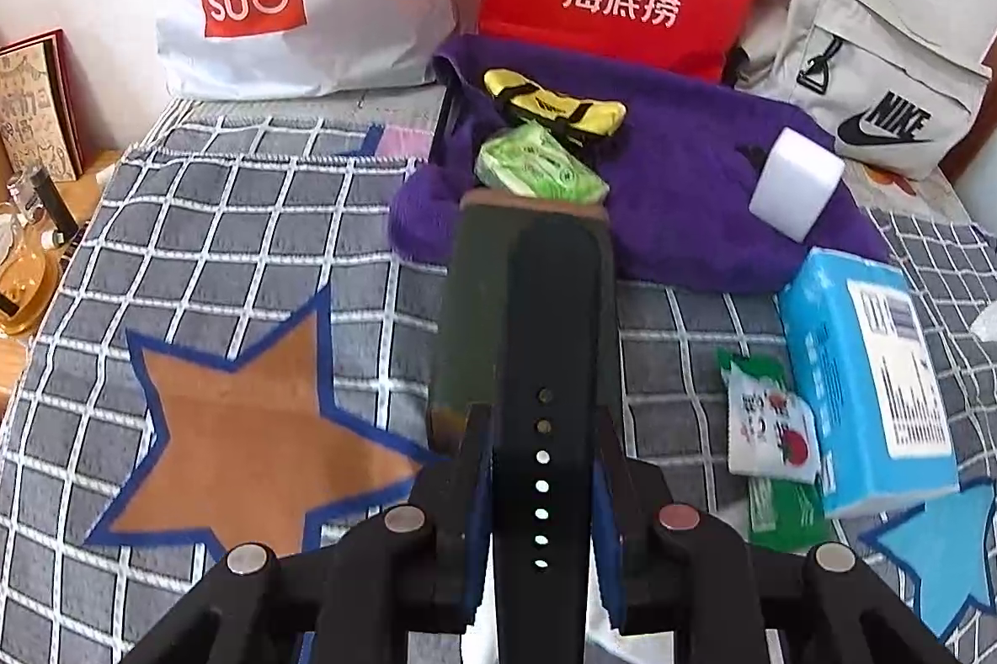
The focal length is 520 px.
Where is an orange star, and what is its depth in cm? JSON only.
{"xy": [253, 454], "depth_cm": 21.5}
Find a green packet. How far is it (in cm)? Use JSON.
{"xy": [525, 162], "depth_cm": 32.0}
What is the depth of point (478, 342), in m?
0.21
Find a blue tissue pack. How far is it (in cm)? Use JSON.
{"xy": [866, 379], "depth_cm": 23.8}
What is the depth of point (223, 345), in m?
0.24
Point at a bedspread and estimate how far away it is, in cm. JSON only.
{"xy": [215, 231], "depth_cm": 28.6}
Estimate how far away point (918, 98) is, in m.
0.41
